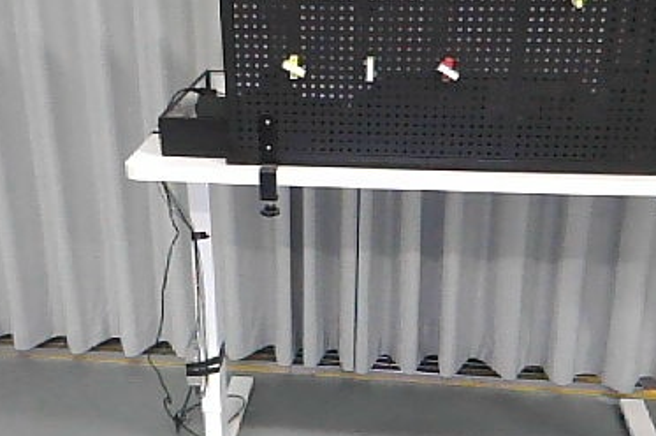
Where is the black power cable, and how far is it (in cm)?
(178, 224), 228.0 cm
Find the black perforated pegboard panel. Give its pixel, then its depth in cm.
(540, 25), 137.6 cm
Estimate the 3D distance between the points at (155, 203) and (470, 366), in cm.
97.9
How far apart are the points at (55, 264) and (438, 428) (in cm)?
118.9
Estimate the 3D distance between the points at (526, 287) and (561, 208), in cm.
22.8
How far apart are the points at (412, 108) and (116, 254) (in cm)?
123.2
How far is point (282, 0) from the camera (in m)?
1.388
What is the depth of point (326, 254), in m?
2.343
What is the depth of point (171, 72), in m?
2.157
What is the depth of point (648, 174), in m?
1.472
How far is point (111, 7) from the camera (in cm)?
215.0
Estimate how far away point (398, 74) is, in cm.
141.3
